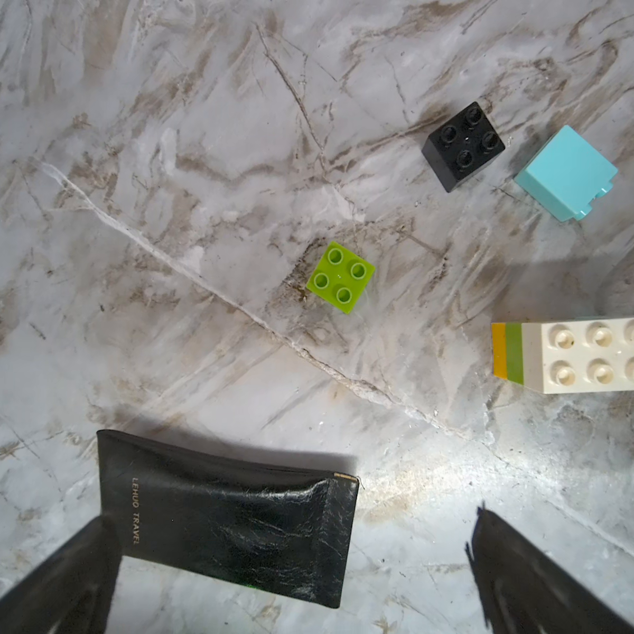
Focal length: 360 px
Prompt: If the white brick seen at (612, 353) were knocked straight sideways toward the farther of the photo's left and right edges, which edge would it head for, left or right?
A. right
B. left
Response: B.

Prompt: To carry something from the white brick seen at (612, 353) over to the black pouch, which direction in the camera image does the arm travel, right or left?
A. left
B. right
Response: A.

